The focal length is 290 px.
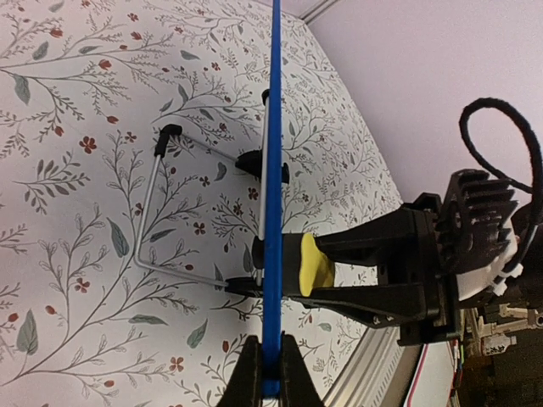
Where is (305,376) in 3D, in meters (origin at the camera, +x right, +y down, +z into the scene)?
(0.010, 0.047, 0.067)

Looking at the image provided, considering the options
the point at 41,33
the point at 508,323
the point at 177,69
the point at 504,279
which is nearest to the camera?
the point at 504,279

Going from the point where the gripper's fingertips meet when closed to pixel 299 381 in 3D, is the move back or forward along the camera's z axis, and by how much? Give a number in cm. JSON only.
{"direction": "back", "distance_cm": 2.9}

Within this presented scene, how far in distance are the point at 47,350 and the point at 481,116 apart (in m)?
0.92

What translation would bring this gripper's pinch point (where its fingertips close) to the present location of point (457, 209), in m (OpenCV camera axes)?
(0.081, -0.047, 0.013)

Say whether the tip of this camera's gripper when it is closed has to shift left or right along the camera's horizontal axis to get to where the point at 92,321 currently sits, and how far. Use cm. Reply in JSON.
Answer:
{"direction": "left", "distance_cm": 13.5}

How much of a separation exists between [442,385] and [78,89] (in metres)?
0.98

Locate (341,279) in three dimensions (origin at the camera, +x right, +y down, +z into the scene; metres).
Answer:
(0.110, 0.121, 0.420)

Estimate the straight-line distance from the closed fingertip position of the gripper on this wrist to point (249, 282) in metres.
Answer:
0.20

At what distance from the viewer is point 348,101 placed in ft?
2.39

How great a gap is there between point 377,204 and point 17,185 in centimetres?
62.6

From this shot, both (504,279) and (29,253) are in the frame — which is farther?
(29,253)

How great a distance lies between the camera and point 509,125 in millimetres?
558

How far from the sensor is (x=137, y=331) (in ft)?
0.66

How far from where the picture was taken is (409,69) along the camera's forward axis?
0.69 m

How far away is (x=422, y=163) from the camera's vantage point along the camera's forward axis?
73.9cm

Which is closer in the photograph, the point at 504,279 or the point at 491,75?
the point at 504,279

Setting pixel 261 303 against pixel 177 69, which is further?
pixel 177 69

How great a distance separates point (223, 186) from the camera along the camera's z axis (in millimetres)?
322

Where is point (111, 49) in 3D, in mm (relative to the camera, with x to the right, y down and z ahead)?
(-182, -173, 270)

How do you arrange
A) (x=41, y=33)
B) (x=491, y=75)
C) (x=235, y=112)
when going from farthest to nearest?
(x=491, y=75), (x=235, y=112), (x=41, y=33)

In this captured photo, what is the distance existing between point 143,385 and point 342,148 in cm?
53.5

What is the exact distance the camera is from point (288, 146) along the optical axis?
444mm

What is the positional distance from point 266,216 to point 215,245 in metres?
0.20

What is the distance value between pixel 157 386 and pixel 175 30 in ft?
1.42

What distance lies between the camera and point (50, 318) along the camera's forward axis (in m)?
0.16

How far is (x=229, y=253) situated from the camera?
0.30 metres
